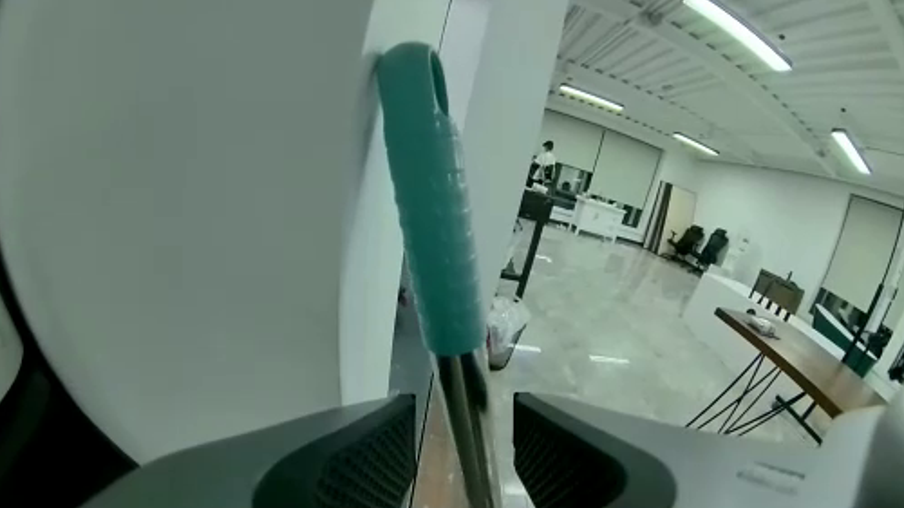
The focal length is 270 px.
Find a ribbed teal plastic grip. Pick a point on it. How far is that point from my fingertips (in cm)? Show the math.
Where the fingertips would meet: at (480, 389), depth: about 11.0 cm
Ribbed teal plastic grip: at (423, 141), depth: about 7.1 cm
Forward = object depth - fingertip depth = 7.1 - 11.0 = -3.9 cm
Right of the fingertips: about -1.9 cm
Down from the fingertips: about -8.8 cm
Distance = sqrt(forward^2 + right^2 + down^2) = sqrt((-3.9)^2 + (-1.9)^2 + (-8.8)^2) = 9.8 cm
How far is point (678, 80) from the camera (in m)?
2.751
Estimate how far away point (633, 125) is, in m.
4.491
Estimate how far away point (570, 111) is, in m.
4.673
